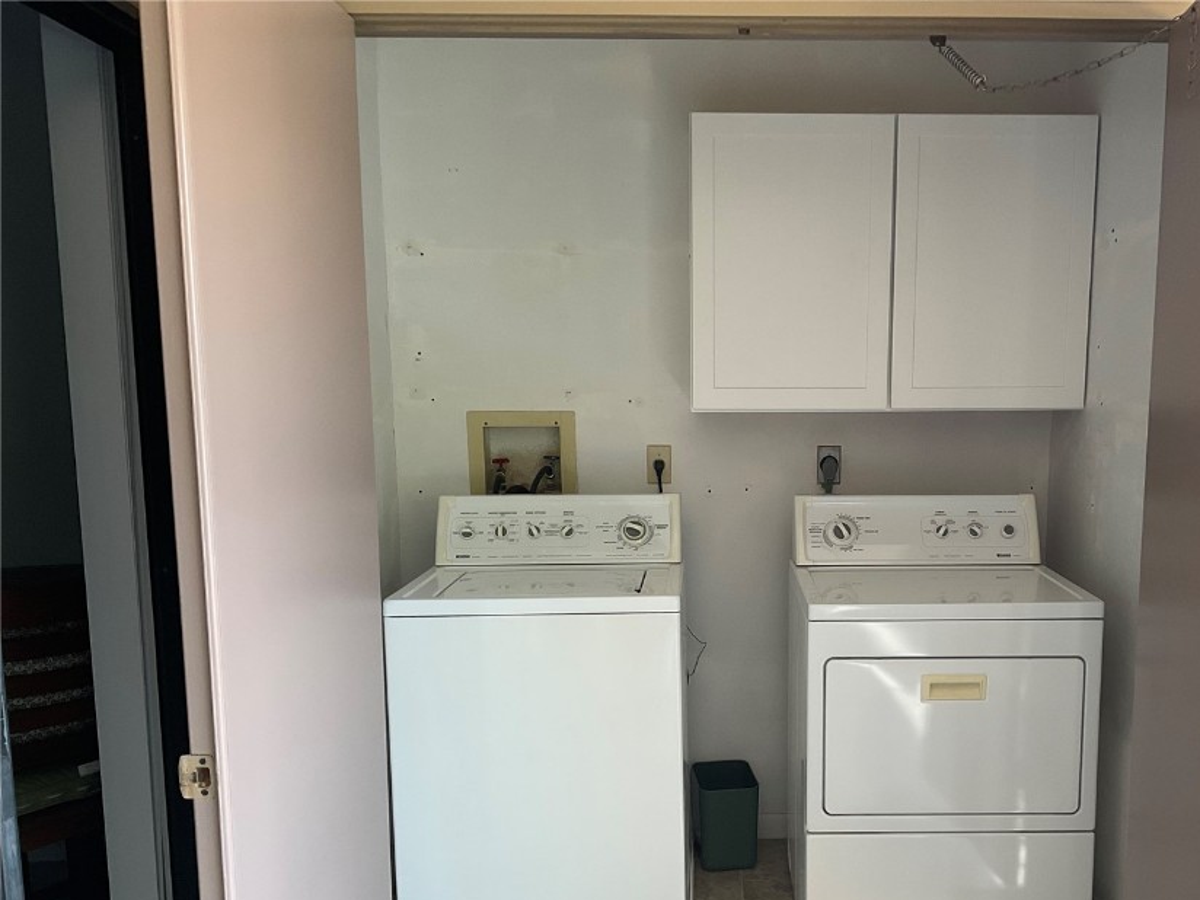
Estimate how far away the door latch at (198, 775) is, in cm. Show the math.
Opposite edges: (196, 754), (196, 801)
Physical size ≈ 6.2 cm
Size in the image = 801 − 754 = 47 px
Focal length ≈ 1250 px
Depth = focal length × physical size ÷ size in the image = 1250 × 6.2 ÷ 47 = 164.9 cm
